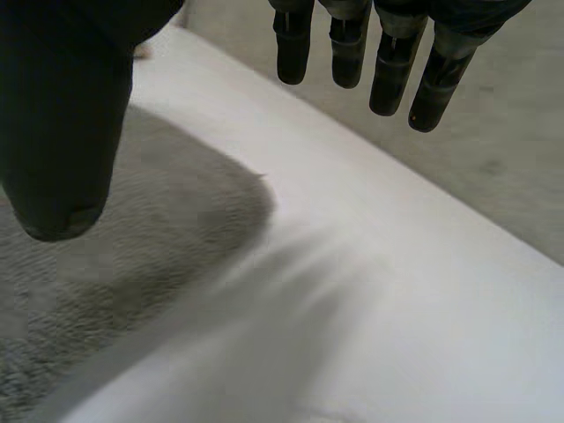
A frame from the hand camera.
Q: i need the depth for the spot at pixel (302, 319)
a: 9.7 cm
b: 14.9 cm
c: 22.8 cm
A: c
Q: Which is the closer of the two, the spot at pixel (119, 317) or the spot at pixel (238, 119)?
a: the spot at pixel (238, 119)
b: the spot at pixel (119, 317)
A: b
Q: how far away is the spot at pixel (300, 189) from the spot at pixel (302, 319)
a: 25.9 cm
b: 55.3 cm
c: 37.9 cm
d: 17.7 cm
A: d
